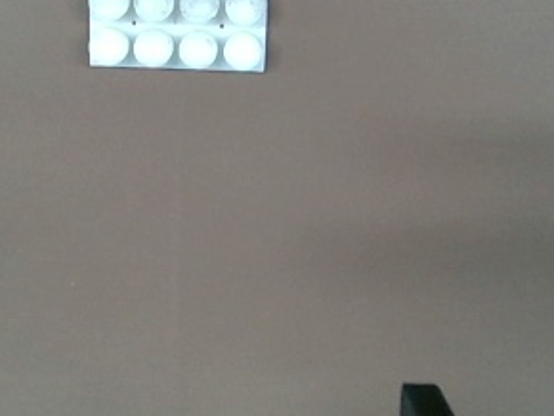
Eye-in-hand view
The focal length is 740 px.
Comparing how far pixel [75, 14] and pixel [306, 300] are from the camera, the farther is pixel [306, 300].
Taking pixel [405, 0] as the reference, pixel [104, 367] is farther away by 8.6 cm.
The camera is separated from pixel [421, 165] by 56.7 cm.
The camera sees pixel [117, 128] at a depth of 54.9 cm.
The distance of pixel [211, 184] from pixel [75, 14] is about 16.2 cm.
